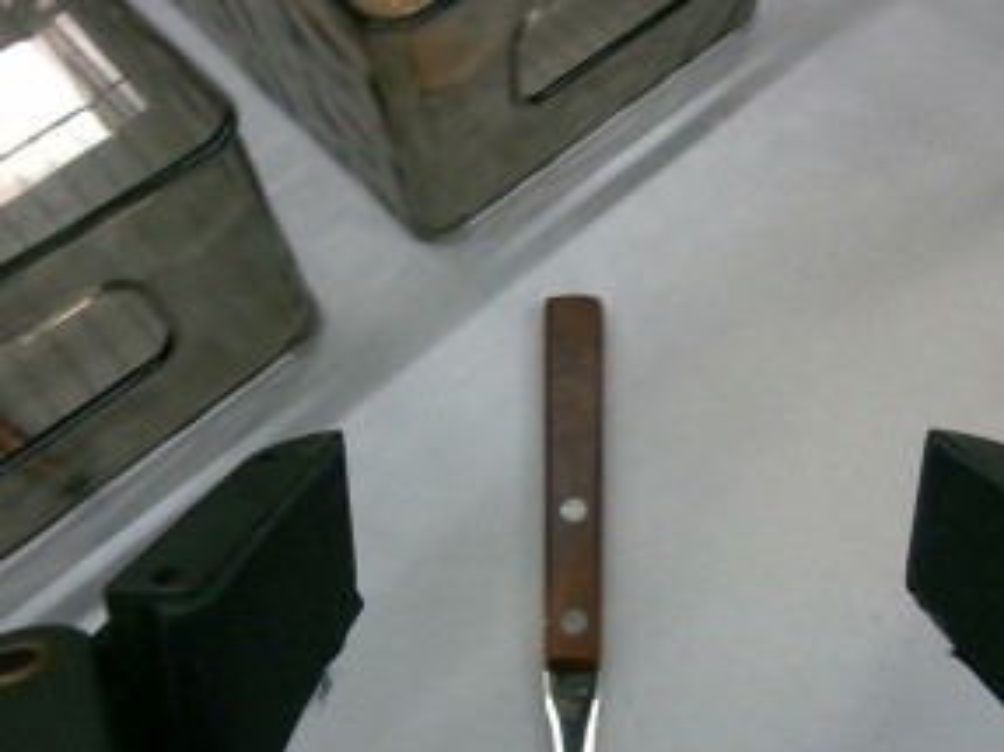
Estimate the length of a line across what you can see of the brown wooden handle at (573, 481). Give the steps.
True size ≈ 9.6 cm
Opposite edges: (573, 299), (573, 669)
Size in pixels = 669 − 299 = 370 px
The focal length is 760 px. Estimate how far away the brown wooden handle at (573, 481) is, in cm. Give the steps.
Distance = focal length × true size ÷ size in pixels = 760 × 9.6 ÷ 370 = 19.7 cm
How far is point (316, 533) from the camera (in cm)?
8.7
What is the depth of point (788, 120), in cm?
24.8
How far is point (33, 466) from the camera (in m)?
0.167
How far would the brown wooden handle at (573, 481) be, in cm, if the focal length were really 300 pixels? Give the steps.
Distance = focal length × true size ÷ size in pixels = 300 × 9.6 ÷ 370 = 7.8 cm
